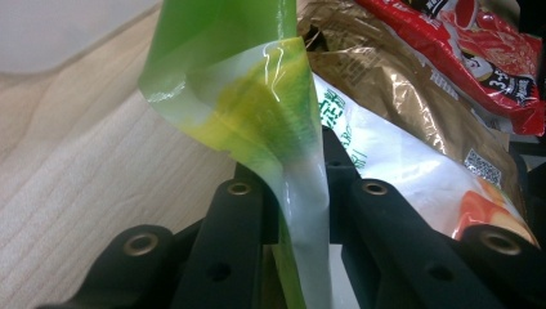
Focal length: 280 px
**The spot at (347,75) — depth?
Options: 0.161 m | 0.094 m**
0.161 m

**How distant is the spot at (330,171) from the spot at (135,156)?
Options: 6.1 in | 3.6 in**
3.6 in

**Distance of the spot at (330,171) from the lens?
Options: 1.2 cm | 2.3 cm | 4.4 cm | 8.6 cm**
8.6 cm

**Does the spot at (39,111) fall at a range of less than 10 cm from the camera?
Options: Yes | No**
No

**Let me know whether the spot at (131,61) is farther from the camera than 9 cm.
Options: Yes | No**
Yes

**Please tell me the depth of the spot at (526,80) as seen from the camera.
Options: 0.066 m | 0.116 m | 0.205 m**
0.205 m

